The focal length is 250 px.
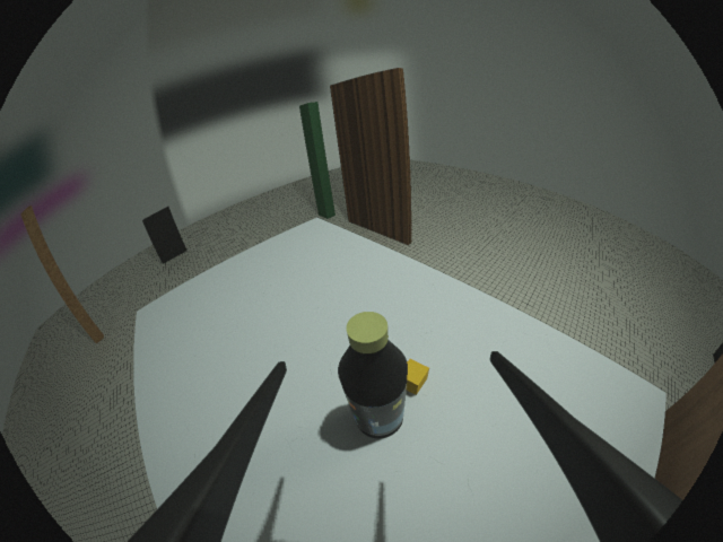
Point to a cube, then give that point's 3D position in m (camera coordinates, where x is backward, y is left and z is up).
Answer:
(416, 376), at (-0.293, -0.071, -0.137)

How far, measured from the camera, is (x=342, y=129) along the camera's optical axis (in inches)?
78.21

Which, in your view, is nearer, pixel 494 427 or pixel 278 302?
pixel 494 427

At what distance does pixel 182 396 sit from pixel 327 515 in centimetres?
30.4

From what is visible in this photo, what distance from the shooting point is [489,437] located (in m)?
0.230

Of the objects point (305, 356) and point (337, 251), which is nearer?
point (305, 356)

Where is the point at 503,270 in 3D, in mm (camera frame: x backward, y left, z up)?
(-1679, -1092, 4)

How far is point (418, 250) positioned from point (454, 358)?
1.750 metres

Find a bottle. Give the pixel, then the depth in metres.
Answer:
[373, 376], 0.177 metres

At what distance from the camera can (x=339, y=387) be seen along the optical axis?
1.060ft

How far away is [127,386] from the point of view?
1.030 metres

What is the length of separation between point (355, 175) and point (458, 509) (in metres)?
2.334

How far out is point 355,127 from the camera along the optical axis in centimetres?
186.3

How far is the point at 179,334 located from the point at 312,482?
421 mm

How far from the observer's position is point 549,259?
1717 mm

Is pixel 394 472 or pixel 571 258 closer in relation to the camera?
pixel 394 472

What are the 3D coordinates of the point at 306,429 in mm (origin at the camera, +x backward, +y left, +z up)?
(-272, 72, -209)

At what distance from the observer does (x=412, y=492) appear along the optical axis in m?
0.192

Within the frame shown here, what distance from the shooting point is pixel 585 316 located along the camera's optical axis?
1161 millimetres
